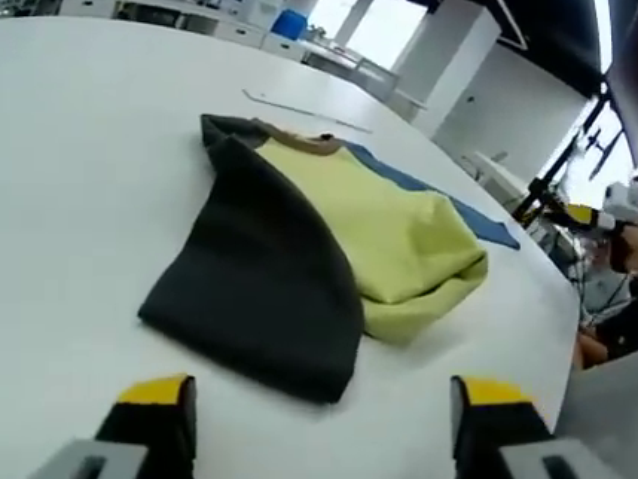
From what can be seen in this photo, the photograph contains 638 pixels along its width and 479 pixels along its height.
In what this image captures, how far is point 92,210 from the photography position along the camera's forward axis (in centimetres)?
15.9

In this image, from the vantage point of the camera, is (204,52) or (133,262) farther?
(204,52)

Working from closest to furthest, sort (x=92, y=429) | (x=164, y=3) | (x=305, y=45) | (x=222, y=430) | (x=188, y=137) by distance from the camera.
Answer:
(x=92, y=429) < (x=222, y=430) < (x=188, y=137) < (x=164, y=3) < (x=305, y=45)

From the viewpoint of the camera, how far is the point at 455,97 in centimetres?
425.3

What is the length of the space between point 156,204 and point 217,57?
593 mm

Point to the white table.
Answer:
[11, 197]

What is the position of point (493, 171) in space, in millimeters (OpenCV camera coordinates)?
(1344, -533, 2130)

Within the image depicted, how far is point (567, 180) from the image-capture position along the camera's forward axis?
0.773 m

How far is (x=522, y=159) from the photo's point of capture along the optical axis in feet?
13.606

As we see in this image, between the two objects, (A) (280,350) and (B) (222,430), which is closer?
(B) (222,430)

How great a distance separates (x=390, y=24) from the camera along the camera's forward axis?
4.934m

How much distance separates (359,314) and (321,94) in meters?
0.668

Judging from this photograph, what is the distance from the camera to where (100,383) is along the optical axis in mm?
97

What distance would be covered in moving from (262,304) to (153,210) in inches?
3.82

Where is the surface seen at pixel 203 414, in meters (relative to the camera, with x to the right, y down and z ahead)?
(-0.050, 0.074, 0.112)

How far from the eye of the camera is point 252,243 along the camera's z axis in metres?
0.192

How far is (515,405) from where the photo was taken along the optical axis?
0.077 metres

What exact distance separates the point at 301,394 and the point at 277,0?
2.806 m
